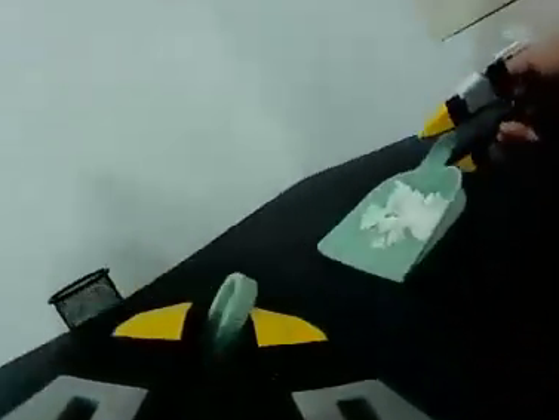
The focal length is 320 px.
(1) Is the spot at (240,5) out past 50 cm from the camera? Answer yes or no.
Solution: Yes
